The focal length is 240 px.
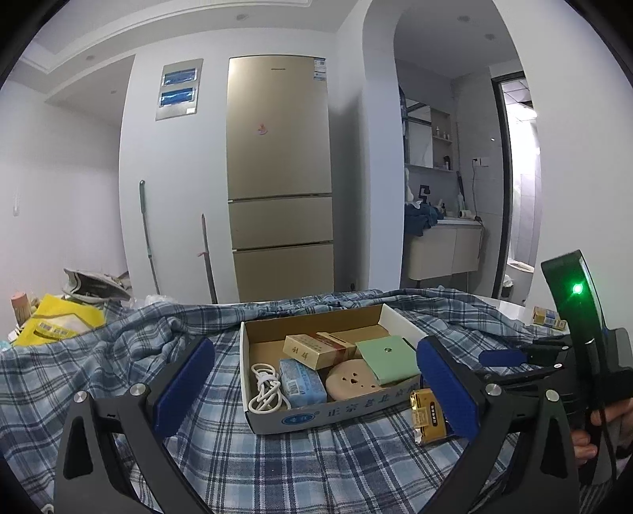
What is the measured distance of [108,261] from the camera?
7.171ft

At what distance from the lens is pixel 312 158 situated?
3.744 feet

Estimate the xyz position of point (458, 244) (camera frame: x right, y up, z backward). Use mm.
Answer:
(1056, 163, -1585)

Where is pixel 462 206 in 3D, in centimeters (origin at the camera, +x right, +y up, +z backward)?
(131.2, 54.6, -185.7)

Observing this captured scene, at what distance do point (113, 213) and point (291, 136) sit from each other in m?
2.749

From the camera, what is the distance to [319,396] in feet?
0.757

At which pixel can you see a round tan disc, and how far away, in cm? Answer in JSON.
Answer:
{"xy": [352, 382], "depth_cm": 26.5}

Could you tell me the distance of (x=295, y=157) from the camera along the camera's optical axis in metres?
1.119

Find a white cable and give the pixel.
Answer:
[266,390]

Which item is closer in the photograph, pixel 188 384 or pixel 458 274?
pixel 188 384

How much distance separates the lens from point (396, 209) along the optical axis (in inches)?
55.21

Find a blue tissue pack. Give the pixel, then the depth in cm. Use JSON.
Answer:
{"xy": [300, 382], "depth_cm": 24.7}

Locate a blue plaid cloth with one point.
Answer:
(80,380)

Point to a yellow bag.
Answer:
[59, 320]

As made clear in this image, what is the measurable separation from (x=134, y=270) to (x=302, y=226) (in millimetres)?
1360

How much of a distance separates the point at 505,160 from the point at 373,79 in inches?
50.56

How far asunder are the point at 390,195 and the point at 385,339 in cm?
121.2

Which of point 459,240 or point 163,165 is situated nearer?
point 163,165

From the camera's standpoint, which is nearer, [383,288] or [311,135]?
[311,135]

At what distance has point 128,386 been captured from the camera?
0.228 meters

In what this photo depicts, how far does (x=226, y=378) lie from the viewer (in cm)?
28.5

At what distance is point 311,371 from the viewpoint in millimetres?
269

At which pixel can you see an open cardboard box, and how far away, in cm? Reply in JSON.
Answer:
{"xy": [312, 418], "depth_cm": 20.2}
